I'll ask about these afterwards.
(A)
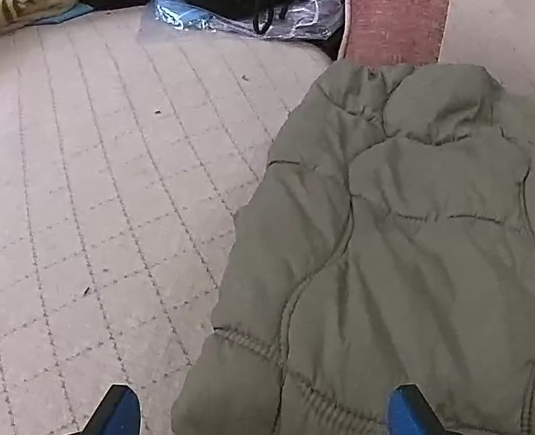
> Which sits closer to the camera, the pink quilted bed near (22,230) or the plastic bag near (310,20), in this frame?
the pink quilted bed
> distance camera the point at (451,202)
about 19.8cm
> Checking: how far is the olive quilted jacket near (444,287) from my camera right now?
about 16.6cm
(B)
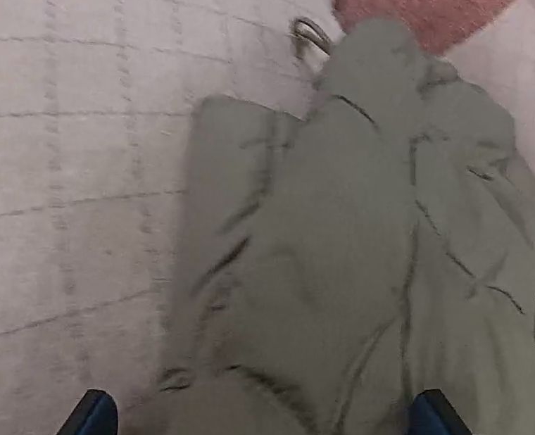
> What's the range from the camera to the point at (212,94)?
about 20.5cm
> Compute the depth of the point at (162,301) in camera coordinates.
about 15.0cm
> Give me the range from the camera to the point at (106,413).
about 9.4cm
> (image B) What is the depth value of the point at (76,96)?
about 14.8cm
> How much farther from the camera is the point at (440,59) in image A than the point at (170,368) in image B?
28.8cm
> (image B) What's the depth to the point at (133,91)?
about 16.9cm
